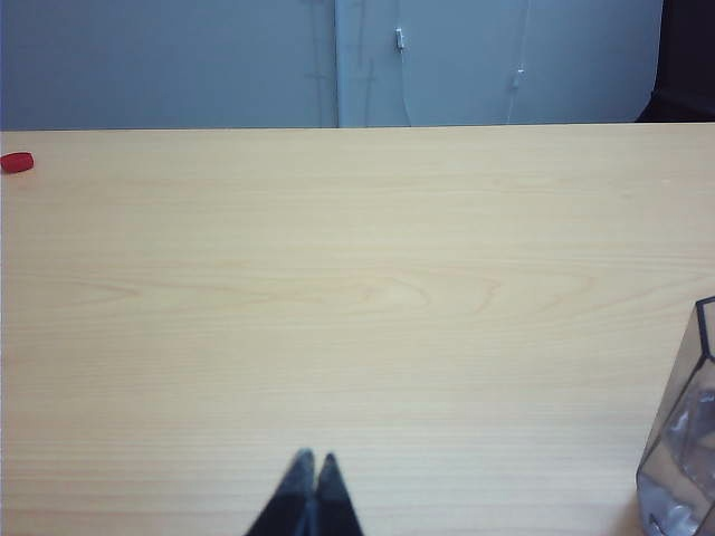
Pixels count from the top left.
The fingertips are 5.3 inches off the work surface.
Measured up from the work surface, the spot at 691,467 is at 2.4 inches.
